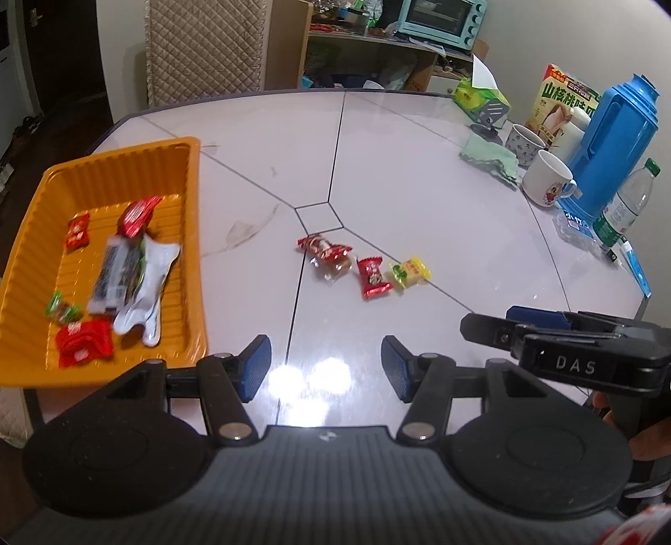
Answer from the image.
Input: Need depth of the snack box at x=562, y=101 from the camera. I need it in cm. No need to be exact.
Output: 51
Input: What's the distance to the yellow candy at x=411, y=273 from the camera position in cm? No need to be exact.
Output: 32
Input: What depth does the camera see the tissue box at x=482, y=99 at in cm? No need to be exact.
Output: 61
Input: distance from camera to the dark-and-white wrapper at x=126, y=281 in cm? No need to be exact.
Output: 24
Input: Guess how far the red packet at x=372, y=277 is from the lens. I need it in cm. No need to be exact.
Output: 30
